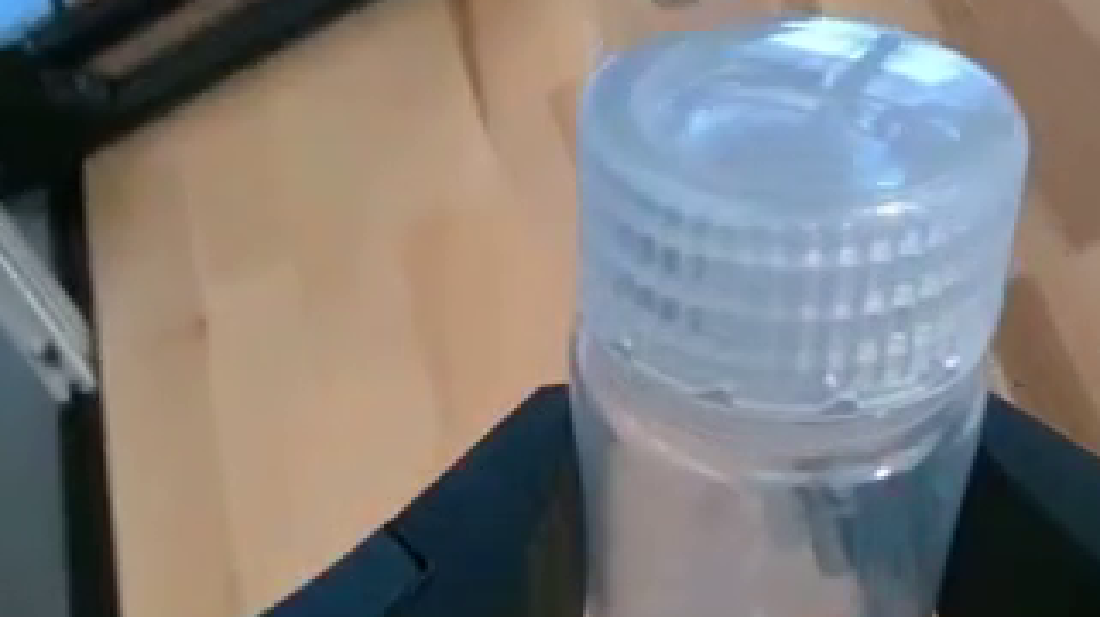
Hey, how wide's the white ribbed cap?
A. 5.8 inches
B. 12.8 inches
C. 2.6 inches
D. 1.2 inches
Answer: D.
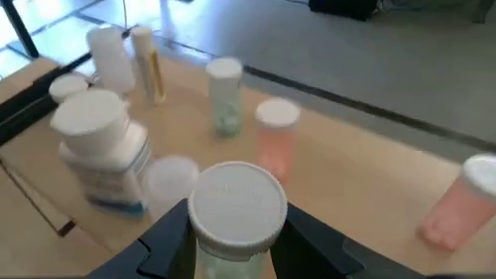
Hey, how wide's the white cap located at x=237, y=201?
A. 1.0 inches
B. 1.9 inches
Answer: A.
